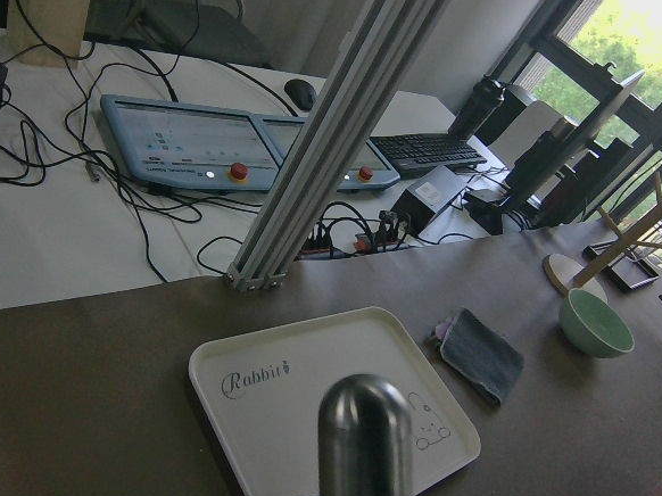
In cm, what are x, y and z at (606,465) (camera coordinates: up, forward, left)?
(-30.2, 73.3, -38.2)

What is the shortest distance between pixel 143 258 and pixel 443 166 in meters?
0.792

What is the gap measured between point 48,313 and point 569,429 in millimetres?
682

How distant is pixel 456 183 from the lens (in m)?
1.238

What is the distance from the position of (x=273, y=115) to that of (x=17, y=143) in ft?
1.688

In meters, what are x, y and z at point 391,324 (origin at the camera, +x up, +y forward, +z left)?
(-0.103, 0.710, -0.082)

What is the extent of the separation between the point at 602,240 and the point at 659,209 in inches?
15.87

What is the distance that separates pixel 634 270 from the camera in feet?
4.155

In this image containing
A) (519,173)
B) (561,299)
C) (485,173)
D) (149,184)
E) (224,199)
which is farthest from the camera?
(485,173)

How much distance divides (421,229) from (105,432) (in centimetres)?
79.4

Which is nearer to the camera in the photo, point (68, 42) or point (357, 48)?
point (357, 48)

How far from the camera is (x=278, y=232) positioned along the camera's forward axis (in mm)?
575

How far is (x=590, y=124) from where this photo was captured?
95.5 centimetres

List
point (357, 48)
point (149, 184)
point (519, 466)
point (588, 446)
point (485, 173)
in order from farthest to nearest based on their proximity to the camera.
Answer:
point (485, 173) → point (149, 184) → point (588, 446) → point (519, 466) → point (357, 48)

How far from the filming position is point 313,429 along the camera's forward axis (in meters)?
0.545

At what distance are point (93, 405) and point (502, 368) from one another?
21.24 inches

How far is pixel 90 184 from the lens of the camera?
2.557 ft

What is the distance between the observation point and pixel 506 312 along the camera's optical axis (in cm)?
88.2

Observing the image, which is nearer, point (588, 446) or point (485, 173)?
point (588, 446)

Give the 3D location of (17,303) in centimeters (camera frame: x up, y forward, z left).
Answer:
(-6.3, 59.7, 35.5)

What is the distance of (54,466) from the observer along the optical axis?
0.411m

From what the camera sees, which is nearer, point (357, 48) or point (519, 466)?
point (357, 48)

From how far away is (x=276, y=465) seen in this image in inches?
19.62
